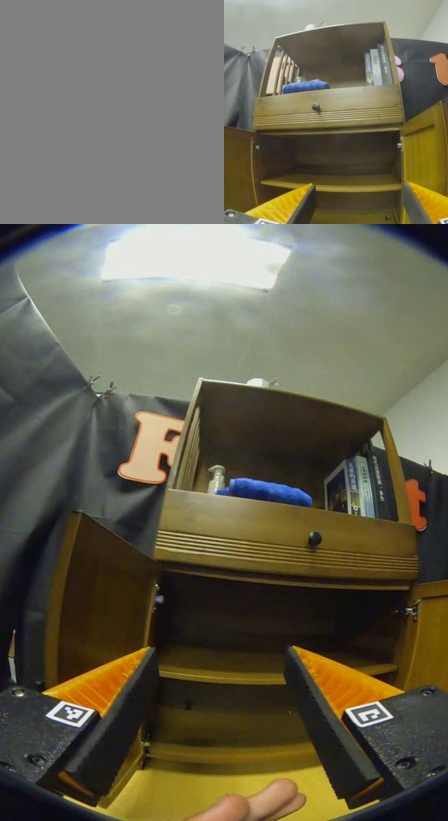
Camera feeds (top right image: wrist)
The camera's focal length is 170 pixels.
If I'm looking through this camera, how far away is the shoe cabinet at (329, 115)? approximately 531 millimeters
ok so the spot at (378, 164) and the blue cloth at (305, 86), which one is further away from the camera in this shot the spot at (378, 164)
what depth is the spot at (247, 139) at approximately 542 millimeters
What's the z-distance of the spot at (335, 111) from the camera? approximately 531 millimeters
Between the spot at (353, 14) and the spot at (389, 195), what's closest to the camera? the spot at (389, 195)
